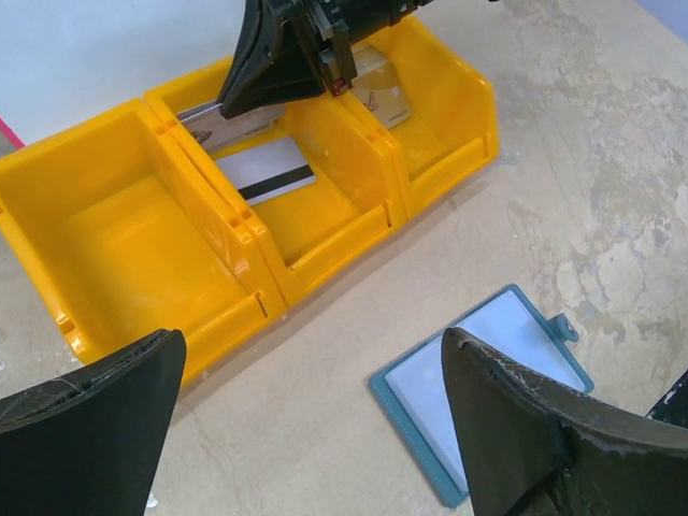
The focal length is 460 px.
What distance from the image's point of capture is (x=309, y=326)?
13.92 inches

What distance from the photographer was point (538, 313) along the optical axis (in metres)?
0.387

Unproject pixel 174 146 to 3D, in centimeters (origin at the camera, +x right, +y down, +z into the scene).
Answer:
(-11.5, -7.5, 31.0)

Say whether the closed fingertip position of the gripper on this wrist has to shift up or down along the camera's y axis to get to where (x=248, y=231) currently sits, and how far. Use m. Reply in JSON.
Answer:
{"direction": "up", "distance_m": 0.043}

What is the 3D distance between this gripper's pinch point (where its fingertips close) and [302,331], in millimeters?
206

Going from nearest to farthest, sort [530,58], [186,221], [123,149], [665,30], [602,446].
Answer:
[602,446]
[123,149]
[186,221]
[530,58]
[665,30]

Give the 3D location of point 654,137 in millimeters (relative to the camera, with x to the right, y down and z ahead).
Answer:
(339, -132, 508)

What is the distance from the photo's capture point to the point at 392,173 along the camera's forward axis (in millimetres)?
346

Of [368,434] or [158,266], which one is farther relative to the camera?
[158,266]

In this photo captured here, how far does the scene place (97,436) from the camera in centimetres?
9.1

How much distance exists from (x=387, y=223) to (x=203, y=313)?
156 millimetres

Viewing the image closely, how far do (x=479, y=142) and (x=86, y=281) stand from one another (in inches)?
13.23

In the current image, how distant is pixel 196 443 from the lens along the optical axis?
306 millimetres

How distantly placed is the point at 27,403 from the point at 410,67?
1.370 ft

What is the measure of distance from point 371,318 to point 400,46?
0.248 m

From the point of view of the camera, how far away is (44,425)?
7.4 cm

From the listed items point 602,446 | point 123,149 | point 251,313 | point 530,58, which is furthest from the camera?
point 530,58

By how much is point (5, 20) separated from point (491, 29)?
474 millimetres

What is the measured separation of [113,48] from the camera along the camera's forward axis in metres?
0.345

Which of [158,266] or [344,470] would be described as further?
[158,266]

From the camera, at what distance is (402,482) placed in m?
0.319

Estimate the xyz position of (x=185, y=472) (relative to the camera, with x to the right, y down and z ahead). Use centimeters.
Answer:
(-10.4, 14.1, 29.8)

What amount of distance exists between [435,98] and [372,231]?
15.8 centimetres

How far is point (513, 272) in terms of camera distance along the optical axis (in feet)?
1.330

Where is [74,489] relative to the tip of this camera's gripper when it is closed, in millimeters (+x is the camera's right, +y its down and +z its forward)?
(-39, 16, -65)

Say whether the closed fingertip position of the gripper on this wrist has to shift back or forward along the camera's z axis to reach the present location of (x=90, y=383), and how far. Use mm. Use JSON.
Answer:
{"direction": "back", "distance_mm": 55}

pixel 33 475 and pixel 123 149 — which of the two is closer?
pixel 33 475
